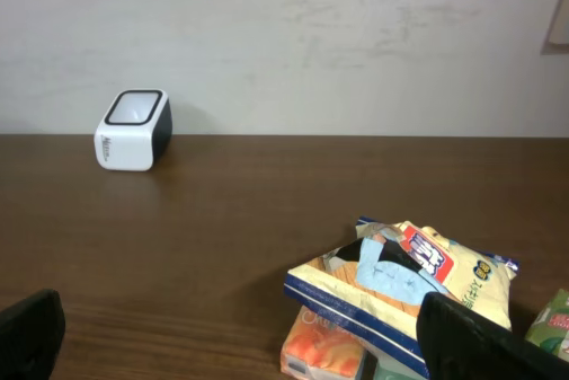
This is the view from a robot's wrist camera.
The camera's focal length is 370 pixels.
Measured against the claw, the green carton located at (x=566, y=328) lies right.
